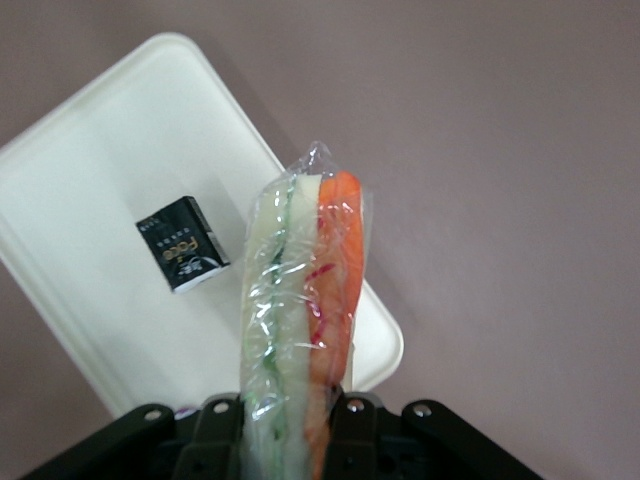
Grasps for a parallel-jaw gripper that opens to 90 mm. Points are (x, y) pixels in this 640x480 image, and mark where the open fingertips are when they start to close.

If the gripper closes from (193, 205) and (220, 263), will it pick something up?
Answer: No

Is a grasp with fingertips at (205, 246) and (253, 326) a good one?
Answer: No

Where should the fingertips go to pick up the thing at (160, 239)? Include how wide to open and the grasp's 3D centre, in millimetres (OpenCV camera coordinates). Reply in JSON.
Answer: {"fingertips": [[167, 202], [213, 284]], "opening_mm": 87, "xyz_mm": [-125, 3, 359]}

